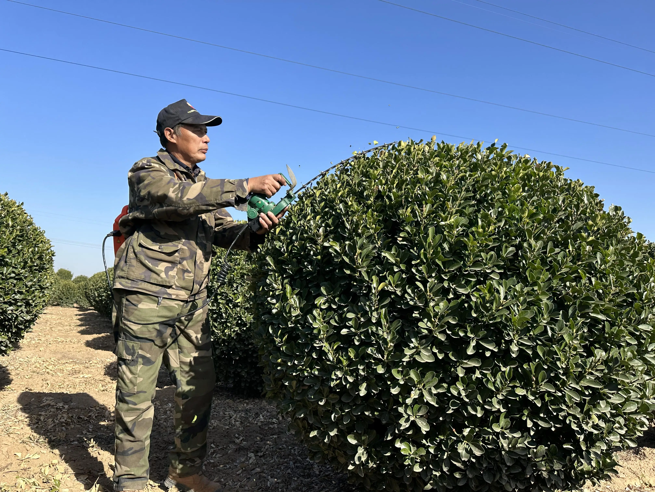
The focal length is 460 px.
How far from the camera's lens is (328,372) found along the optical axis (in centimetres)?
294

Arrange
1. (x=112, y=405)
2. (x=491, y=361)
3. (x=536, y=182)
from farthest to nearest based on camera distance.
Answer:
(x=112, y=405), (x=536, y=182), (x=491, y=361)

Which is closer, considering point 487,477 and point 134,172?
point 487,477

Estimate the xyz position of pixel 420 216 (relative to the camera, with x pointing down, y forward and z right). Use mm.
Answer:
(-185, 2924, 584)

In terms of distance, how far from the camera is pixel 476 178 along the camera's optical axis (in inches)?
122

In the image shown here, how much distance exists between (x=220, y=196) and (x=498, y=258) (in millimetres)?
2013

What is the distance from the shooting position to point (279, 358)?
3158 mm

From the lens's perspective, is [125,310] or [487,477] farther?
[125,310]

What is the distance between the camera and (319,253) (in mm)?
3117

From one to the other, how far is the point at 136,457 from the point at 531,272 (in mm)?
3199

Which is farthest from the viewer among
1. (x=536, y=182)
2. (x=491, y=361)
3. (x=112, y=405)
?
(x=112, y=405)

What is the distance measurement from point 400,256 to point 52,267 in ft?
23.3

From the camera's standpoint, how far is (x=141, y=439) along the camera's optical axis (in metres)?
3.64

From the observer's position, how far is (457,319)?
2.69 metres

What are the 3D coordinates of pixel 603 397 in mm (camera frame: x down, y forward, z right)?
(896, 2760, 1639)

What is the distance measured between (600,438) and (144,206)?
3.54m

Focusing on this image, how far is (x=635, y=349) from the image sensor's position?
286cm

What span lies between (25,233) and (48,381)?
2463 mm

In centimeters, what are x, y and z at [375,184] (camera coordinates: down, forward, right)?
(-42, 317, 33)

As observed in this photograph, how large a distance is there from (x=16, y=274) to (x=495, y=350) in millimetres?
6465

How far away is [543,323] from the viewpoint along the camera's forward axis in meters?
2.69

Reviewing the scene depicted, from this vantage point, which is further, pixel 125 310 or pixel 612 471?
pixel 125 310

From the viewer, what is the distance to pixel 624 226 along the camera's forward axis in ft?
11.3
